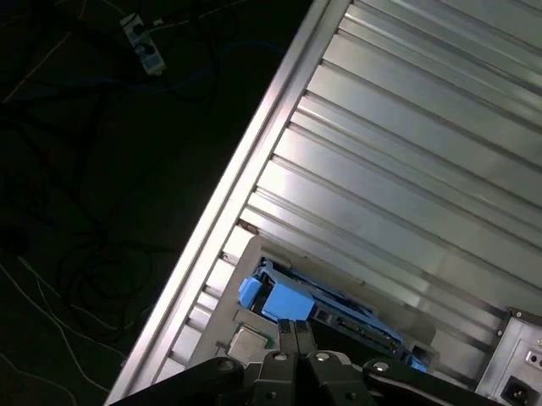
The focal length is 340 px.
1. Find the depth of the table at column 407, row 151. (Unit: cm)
36.3 centimeters
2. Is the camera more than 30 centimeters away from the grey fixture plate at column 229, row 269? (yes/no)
Yes
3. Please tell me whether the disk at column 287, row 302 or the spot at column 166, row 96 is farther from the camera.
The spot at column 166, row 96
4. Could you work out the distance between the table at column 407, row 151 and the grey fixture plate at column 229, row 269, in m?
0.230 meters
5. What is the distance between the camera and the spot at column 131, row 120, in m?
1.197 meters
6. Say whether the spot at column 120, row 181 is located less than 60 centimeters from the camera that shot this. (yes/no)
No
